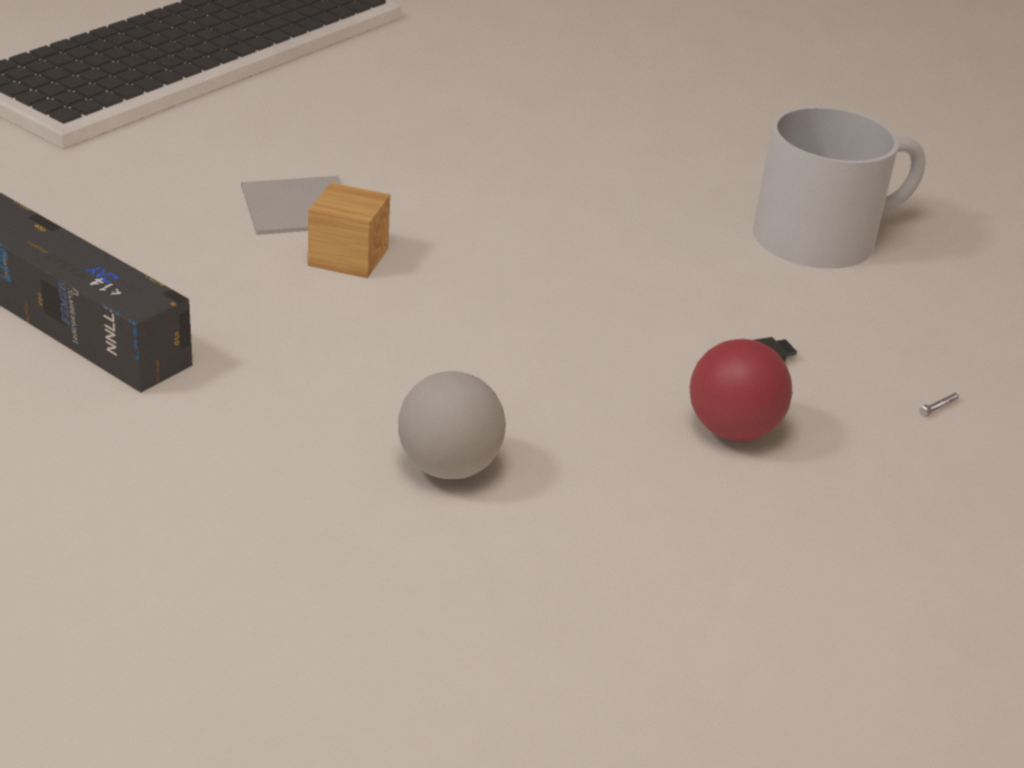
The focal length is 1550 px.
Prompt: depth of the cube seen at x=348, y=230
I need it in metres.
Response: I'd estimate 0.962 m.

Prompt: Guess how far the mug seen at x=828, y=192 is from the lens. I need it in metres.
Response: 1.001 m.

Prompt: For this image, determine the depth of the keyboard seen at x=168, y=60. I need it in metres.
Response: The depth is 1.182 m.

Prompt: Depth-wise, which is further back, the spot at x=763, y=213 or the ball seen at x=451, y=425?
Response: The spot at x=763, y=213 is the more distant one.

